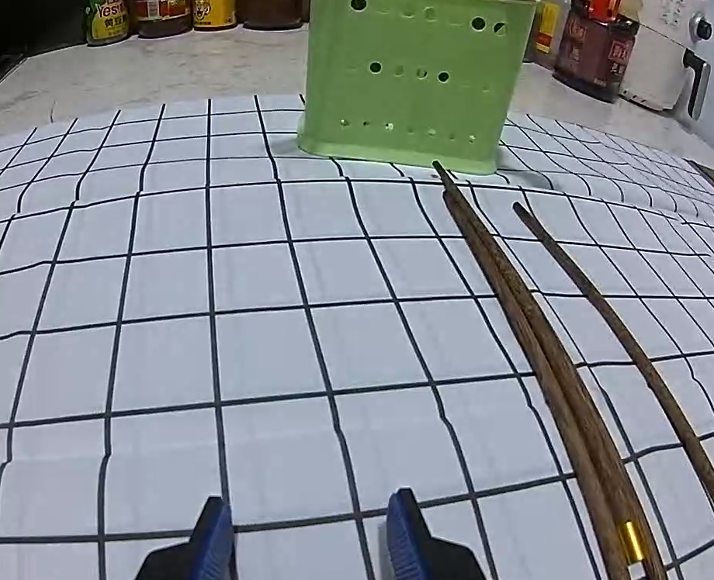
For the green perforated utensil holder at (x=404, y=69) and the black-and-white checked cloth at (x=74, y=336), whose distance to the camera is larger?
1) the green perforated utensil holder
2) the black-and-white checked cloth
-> 1
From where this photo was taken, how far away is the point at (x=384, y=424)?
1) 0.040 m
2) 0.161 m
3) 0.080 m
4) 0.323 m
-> 2
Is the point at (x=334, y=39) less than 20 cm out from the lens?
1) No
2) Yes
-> 1
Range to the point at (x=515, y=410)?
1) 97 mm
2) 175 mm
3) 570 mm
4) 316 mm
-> 2
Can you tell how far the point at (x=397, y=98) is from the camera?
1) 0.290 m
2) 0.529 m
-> 1
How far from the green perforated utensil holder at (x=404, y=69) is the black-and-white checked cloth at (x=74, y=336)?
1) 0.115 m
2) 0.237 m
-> 2
